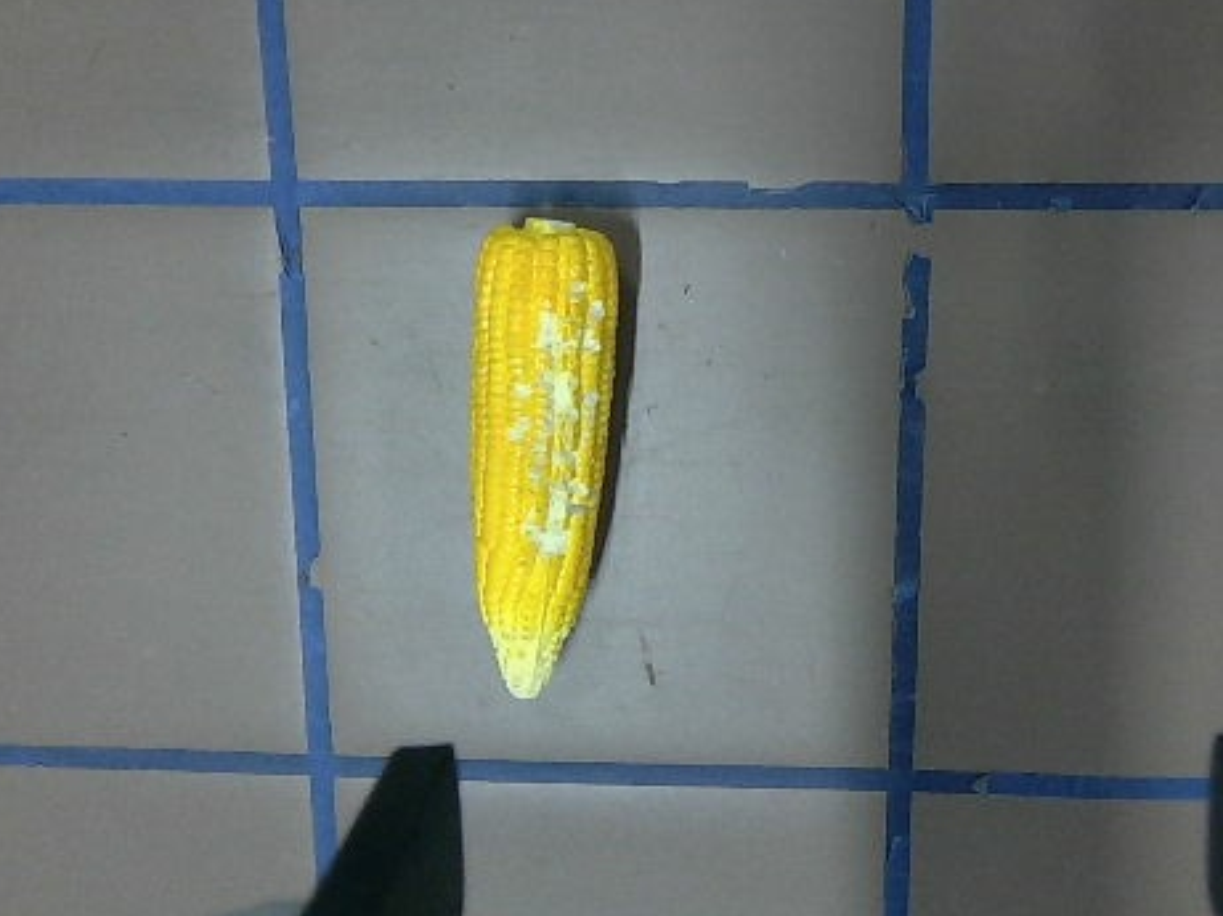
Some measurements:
| the corn width (real) (centimetres) | 5 |
| the corn end-to-end length (centimetres) | 18 |
| range to the corn (centimetres) | 43 |
